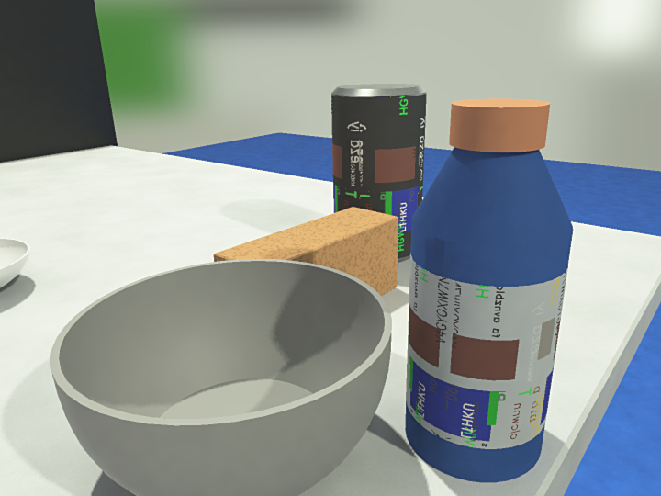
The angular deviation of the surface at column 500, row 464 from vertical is 0°.
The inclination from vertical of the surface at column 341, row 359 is 27°.
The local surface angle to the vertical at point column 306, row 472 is 20°.
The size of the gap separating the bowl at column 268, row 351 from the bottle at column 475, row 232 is 0.7 cm.
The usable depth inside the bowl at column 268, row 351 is 5.0 cm.
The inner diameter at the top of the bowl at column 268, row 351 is 11.0 cm.
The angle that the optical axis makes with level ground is 20°.
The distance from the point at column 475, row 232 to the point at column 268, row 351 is 12.3 cm.
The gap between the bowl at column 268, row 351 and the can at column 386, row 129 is 13.5 cm.
